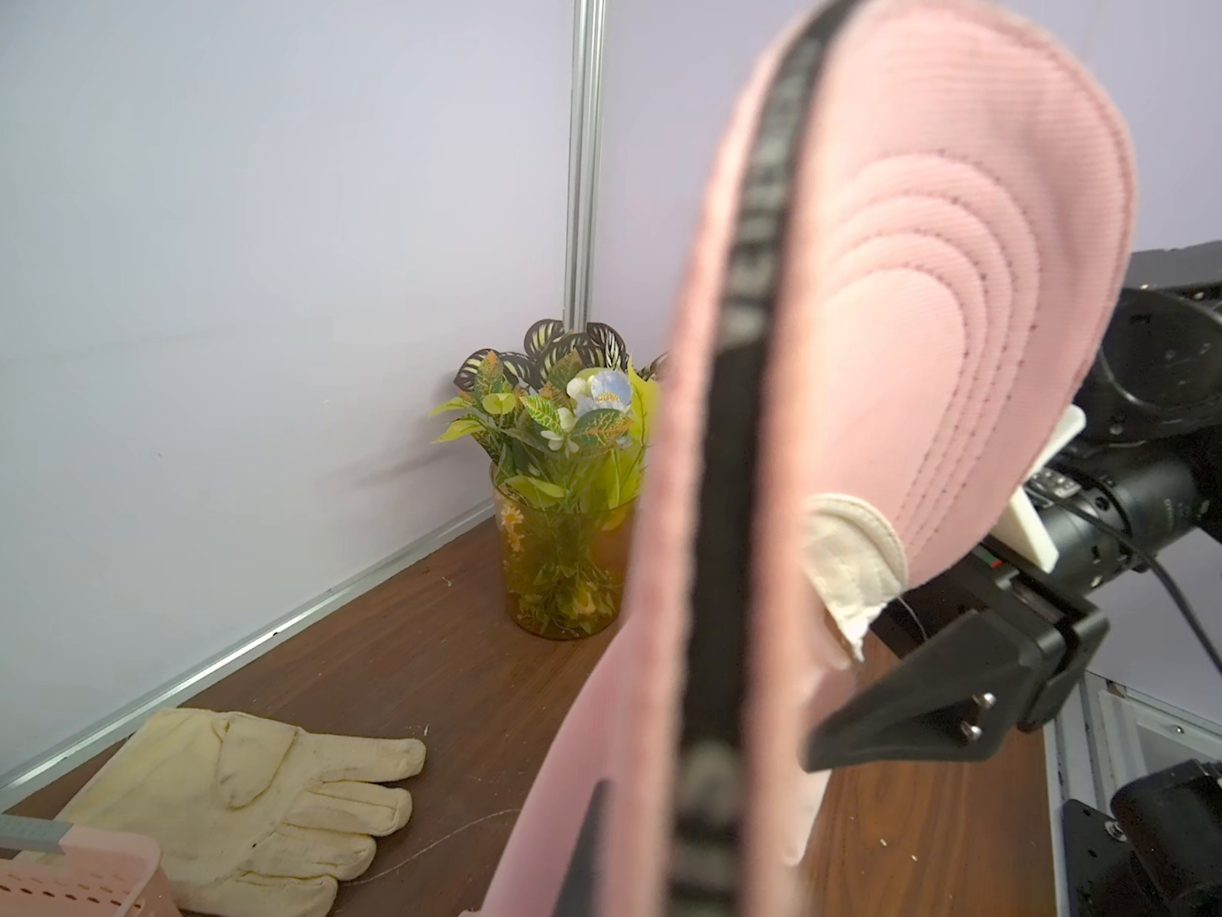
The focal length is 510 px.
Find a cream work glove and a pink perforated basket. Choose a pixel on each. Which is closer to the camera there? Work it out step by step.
Cream work glove: pixel (262, 807), depth: about 39.4 cm
Pink perforated basket: pixel (109, 880), depth: about 30.5 cm
Compare the depths: 30.5 < 39.4
Answer: pink perforated basket
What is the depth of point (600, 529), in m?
0.53
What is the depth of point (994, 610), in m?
0.17
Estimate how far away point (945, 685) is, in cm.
17.3
